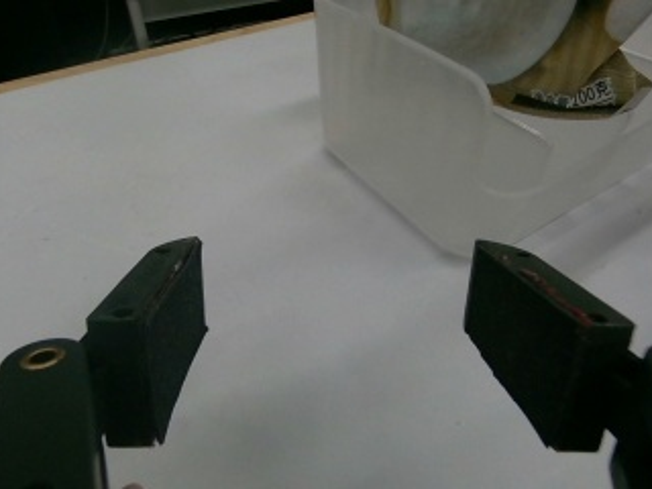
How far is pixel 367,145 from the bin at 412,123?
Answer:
4.0 centimeters
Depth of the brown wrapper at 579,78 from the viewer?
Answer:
20.3 centimeters
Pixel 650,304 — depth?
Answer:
21.0 centimeters
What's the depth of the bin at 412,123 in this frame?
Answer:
19.7 centimeters
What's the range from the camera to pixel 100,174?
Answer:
25.5 centimeters
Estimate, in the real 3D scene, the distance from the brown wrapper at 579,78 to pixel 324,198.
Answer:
13.1 centimeters
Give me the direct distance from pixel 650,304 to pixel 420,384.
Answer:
11.8 centimeters
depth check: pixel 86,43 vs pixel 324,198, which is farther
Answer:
pixel 86,43
